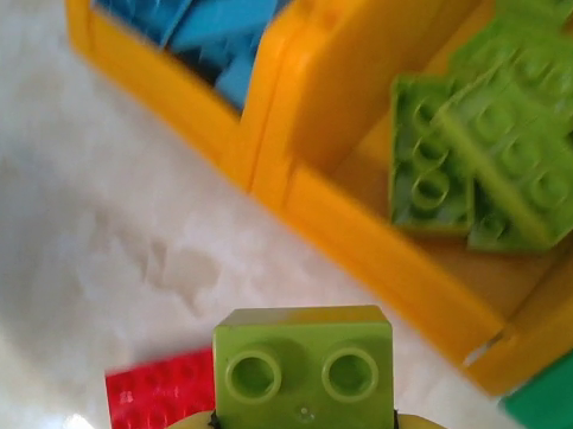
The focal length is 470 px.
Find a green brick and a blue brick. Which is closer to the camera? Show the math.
Green brick: pixel (301, 375), depth ≈ 8.5 cm
Blue brick: pixel (152, 5), depth ≈ 19.6 cm
Depths: 8.5 < 19.6
Answer: green brick
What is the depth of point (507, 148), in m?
0.168
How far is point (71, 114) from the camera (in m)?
0.251
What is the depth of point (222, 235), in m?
0.222
